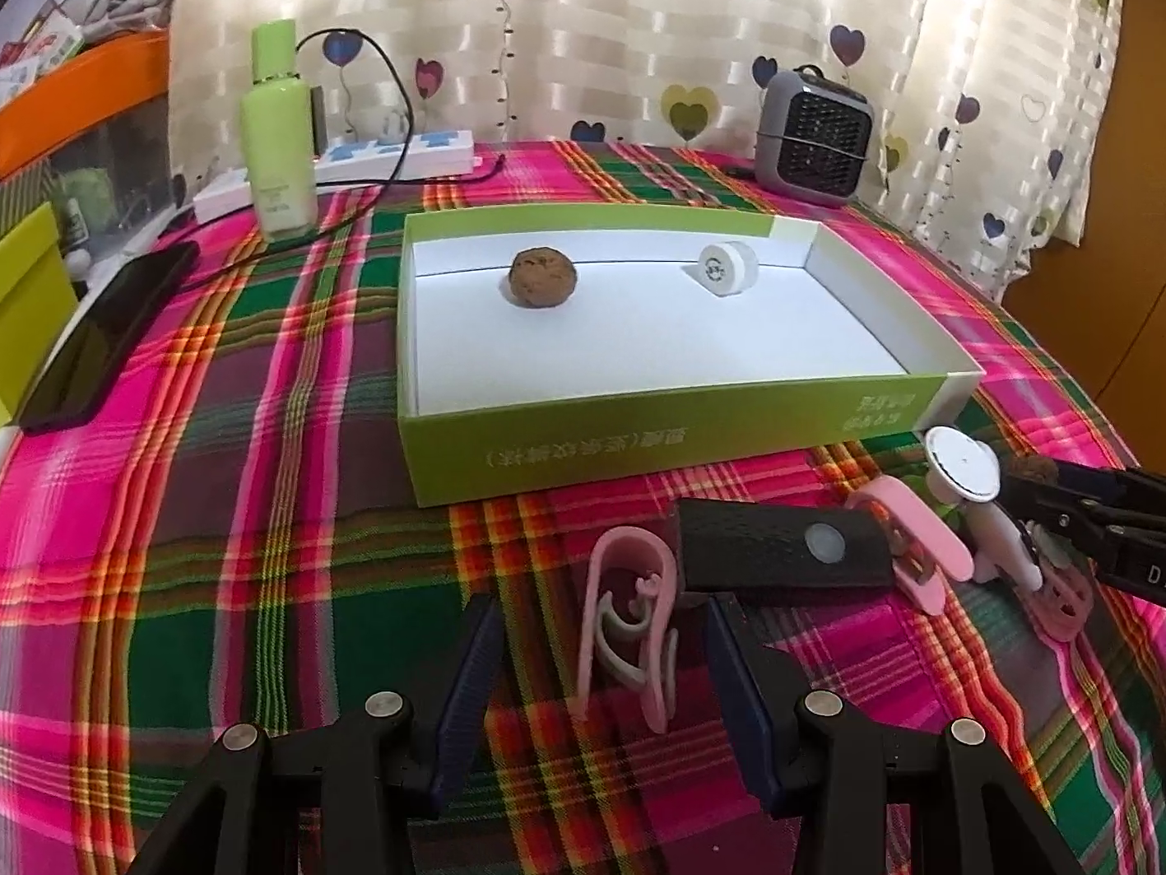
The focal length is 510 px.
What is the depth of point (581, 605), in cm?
13.1
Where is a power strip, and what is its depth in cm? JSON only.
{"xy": [392, 156], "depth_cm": 31.9}
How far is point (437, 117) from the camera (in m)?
0.41
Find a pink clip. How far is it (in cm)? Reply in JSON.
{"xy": [631, 617], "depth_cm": 12.3}
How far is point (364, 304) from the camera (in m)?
0.21
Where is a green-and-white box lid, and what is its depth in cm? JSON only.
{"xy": [569, 453], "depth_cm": 14.3}
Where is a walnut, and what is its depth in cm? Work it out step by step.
Location: (545, 277)
Endpoints: (504, 278), (577, 278)
Size in the image = 577 - 504 = 73 px
Physical size ≈ 3.1 cm
Distance = focal length * physical size / size in the image = 510 * 3.1 / 73 = 21.7 cm
